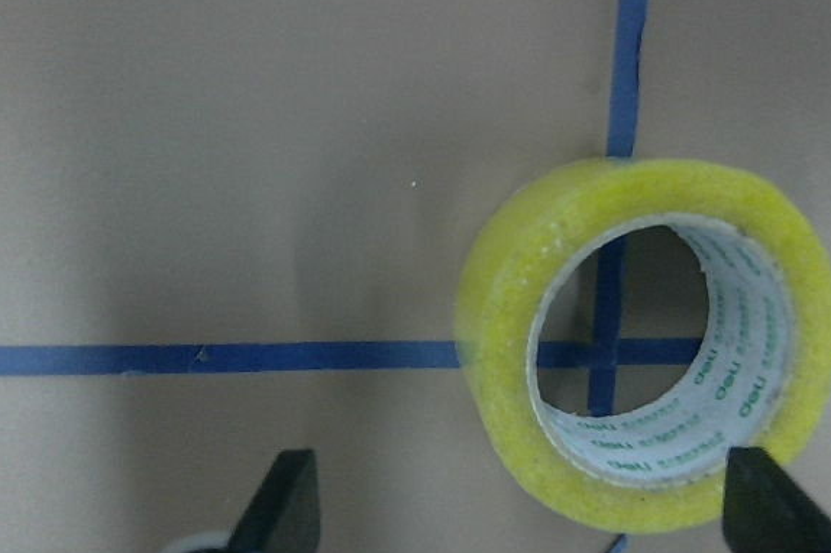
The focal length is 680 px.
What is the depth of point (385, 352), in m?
0.232
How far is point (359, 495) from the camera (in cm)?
24.2
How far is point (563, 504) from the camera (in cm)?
19.6
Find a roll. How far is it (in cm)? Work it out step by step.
Location: (640, 471)
Edge pixels: (644, 532), (650, 161)
Apparent size = √((650 − 644)² + (532 − 161)²) = 371 px
True size ≈ 10.9 cm
Distance = focal length × true size / apparent size = 680 × 10.9 / 371 = 20.0 cm
